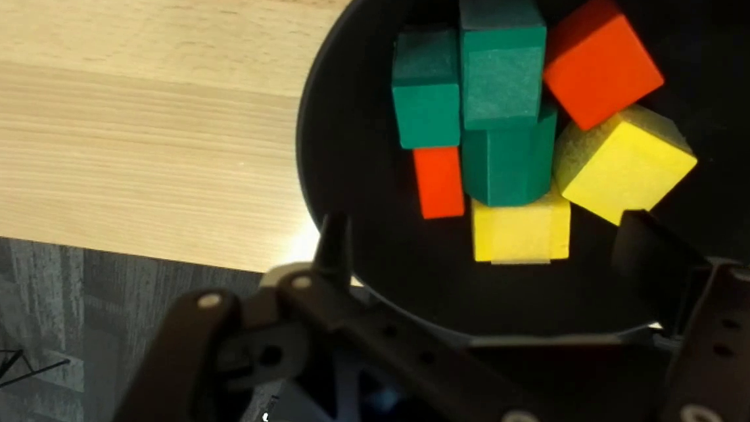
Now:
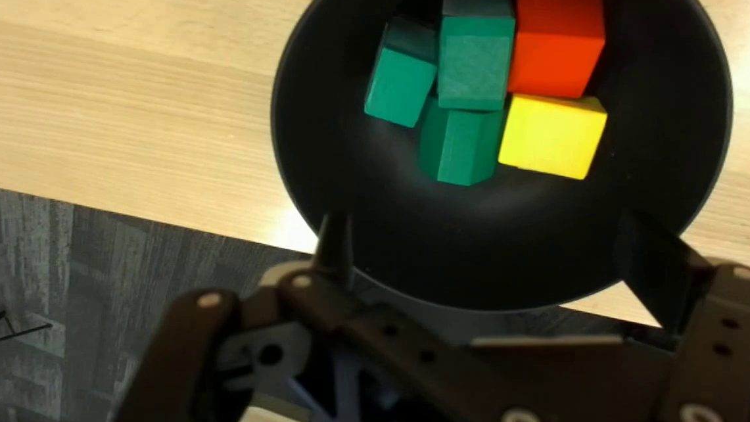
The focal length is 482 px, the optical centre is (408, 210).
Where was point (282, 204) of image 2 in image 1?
[300, 232]
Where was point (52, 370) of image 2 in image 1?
[73, 405]
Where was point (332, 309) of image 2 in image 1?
on the gripper
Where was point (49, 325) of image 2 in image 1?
[67, 361]
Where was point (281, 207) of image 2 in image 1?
[299, 235]
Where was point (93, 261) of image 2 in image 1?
[106, 293]
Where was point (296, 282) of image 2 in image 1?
on the gripper
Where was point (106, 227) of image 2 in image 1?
[117, 258]
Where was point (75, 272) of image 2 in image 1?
[89, 306]
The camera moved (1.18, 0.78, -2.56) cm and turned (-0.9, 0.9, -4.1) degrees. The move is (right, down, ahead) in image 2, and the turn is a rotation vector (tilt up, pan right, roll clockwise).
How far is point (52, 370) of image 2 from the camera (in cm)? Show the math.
In image 1: (73, 405)
Lens distortion: small
Corrected for the turn = (73, 405) rotated by (0.9, -0.9, 4.1) degrees = (51, 374)
Shift in y = 374 - 370 = 4 px, too small to triangulate
Depth by eye: about 199.1 cm
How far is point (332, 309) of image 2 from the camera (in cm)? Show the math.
In image 1: it moves with the camera, so can't triangulate
Depth by eye: about 9.9 cm
